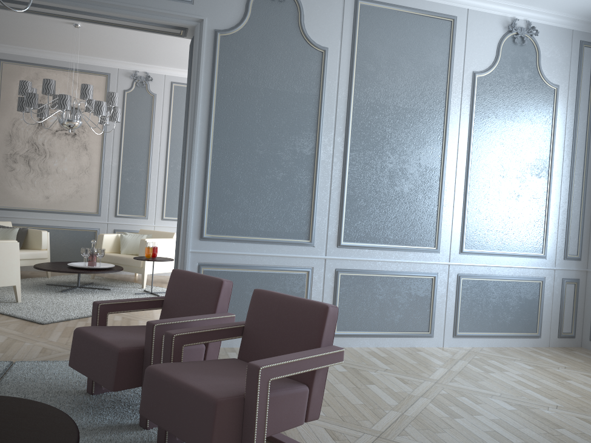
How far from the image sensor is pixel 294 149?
3.84 m

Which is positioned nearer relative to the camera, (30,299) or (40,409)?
(40,409)

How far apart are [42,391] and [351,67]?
2.87 m

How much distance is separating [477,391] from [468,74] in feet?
7.87

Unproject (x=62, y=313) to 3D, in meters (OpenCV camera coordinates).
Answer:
(-1.91, 0.75, 4.43)

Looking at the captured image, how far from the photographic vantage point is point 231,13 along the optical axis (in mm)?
3685

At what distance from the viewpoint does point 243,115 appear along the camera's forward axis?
373cm

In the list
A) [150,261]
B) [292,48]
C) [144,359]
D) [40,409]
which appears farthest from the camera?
[150,261]

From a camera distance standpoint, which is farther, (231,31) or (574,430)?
(231,31)

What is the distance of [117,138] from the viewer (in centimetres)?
695

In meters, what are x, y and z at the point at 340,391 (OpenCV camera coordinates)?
(0.25, 0.95, 3.01)

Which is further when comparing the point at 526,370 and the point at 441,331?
the point at 441,331

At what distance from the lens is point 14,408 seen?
1.86 meters

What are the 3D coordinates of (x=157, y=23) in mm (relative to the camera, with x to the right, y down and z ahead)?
(-936, -1343, 3630)

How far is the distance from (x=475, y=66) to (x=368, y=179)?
4.20 feet

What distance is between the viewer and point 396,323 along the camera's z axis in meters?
4.11

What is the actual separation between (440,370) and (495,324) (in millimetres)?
1037

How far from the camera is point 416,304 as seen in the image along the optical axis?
415cm

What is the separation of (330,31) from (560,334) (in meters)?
3.12

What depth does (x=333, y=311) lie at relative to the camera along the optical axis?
6.96ft

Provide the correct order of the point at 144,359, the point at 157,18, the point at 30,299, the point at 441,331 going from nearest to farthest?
the point at 144,359 → the point at 157,18 → the point at 441,331 → the point at 30,299

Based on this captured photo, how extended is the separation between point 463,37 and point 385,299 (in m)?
2.12

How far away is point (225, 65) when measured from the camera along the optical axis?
3685 millimetres
